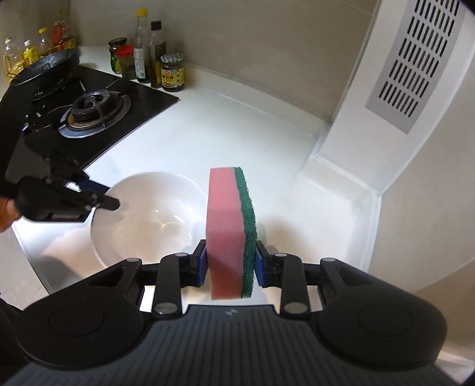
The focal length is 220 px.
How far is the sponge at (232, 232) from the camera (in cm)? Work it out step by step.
Physical size ≈ 2.7 cm
Edge pixels: (206, 234), (256, 231)
Size in pixels = sqrt((256 - 206)^2 + (234 - 231)^2) = 50 px
Depth = focal length * physical size / size in pixels = 220 * 2.7 / 50 = 11.9 cm
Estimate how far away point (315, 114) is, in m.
0.45
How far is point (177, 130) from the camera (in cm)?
40.1
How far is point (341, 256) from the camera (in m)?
0.30
